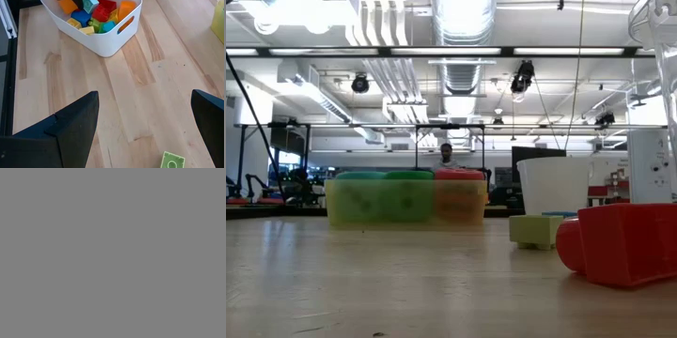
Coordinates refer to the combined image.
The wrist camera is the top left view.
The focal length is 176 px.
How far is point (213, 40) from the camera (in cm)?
41.3
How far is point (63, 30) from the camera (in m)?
0.415
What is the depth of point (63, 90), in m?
0.344
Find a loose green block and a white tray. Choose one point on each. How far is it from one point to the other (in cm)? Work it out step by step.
Loose green block: pixel (171, 160), depth ≈ 25.8 cm
White tray: pixel (102, 43), depth ≈ 34.2 cm
Offset in the image plane ≈ 21.9 cm
Depth offset = 34.2 − 25.8 = 8.4 cm
Distance = √(offset in the image plane² + depth offset²) = √(21.9² + 8.4²) = 23.5 cm
